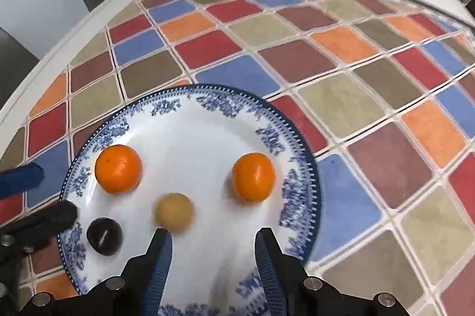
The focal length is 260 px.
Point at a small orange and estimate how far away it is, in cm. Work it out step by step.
Pixel: (117, 169)
Opposite edges: (118, 144), (118, 193)
Apparent size = 193 - 144 = 49 px
True size ≈ 3.8 cm
Depth = focal length · true size / apparent size = 260 · 3.8 / 49 = 20.2 cm
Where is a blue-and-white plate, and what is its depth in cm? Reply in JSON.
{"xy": [189, 134], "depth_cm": 22.3}
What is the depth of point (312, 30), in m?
0.28
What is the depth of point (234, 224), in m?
0.18
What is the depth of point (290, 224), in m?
0.16
